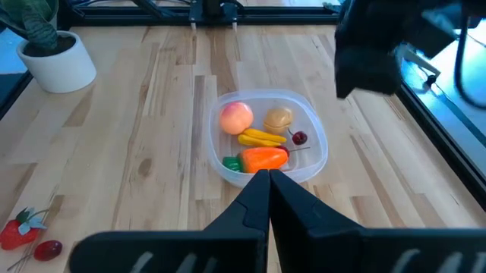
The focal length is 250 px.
- Distance from the jaw tips to the tan potato along the approach axis? Give it in millimeters.
- around 280 millimeters
- Distance from the jaw tips to the orange carrot along the approach axis? Give it in millimeters.
- around 210 millimeters
- Distance from the jaw tips to the small red cherry along the approach axis? Give it in millimeters.
- around 266 millimeters
- Operator check: the tan potato left or right of TCP?
- right
